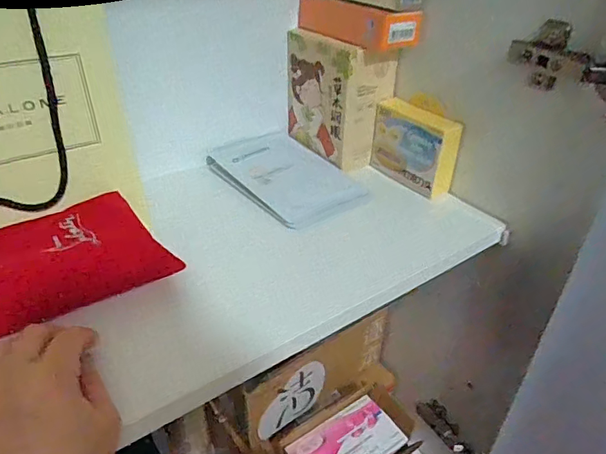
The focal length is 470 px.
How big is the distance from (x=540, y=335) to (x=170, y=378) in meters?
0.355

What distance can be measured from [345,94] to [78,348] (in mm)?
344

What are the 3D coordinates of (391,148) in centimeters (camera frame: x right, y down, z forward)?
(9.6, -8.5, 51.0)

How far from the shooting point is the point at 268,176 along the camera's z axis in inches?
19.90

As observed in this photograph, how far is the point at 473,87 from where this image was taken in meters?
0.438

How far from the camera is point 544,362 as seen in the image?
1.554ft

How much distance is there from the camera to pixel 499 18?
39.3cm

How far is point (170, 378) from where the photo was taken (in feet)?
1.073

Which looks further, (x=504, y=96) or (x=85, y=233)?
(x=504, y=96)

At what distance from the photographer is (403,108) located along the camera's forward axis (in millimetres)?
485

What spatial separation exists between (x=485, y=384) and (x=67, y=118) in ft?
1.688

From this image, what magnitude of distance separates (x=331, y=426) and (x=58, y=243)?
16.41 inches

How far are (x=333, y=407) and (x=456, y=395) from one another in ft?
0.525

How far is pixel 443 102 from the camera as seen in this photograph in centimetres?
47.3

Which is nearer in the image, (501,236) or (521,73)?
(521,73)

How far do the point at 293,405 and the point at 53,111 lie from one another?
44.3 cm

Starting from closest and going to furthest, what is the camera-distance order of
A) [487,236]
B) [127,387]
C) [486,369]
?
[127,387], [487,236], [486,369]

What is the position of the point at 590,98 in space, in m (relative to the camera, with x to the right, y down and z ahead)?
(0.212, -0.094, 0.349)

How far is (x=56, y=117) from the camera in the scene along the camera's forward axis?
1.160ft

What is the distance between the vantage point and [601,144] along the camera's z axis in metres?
0.352

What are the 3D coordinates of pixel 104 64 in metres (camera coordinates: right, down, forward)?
(-0.152, -0.124, 0.362)

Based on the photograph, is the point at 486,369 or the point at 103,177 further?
the point at 486,369

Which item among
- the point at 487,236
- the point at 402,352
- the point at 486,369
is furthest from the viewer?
the point at 402,352
